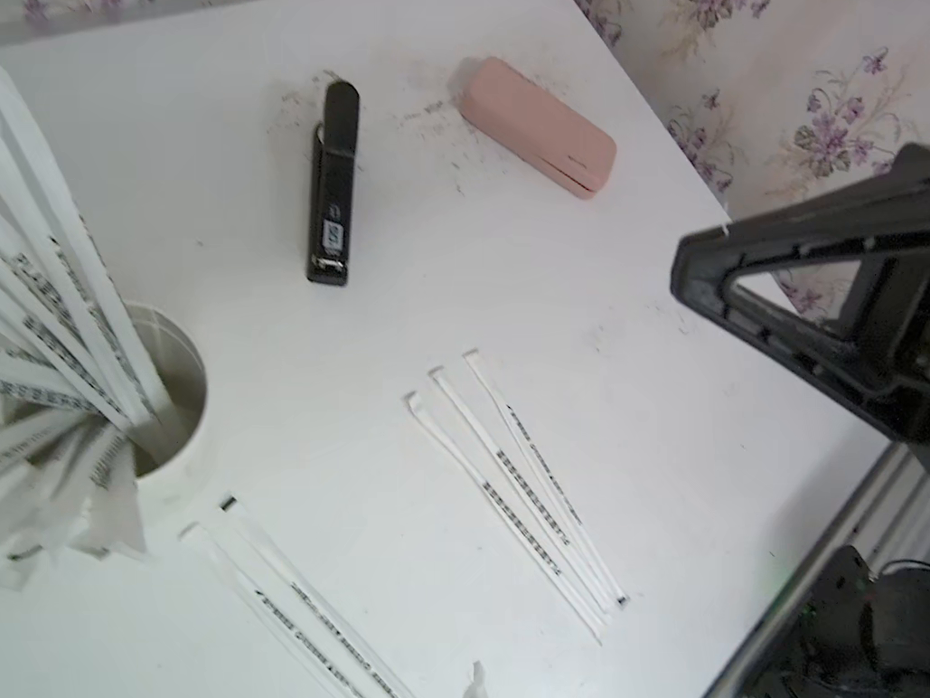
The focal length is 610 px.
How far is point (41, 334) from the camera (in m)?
0.288
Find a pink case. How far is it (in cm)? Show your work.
Location: (509, 108)
Endpoints: (470, 80), (608, 176)
Span in the image = √((608 - 470)² + (176 - 80)²) = 168 px
True span ≈ 16.2 cm
Distance from the camera = focal length × true span / span in the image = 610 × 16.2 / 168 = 58.8 cm
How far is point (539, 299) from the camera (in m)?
0.574
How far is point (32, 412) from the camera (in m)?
0.305
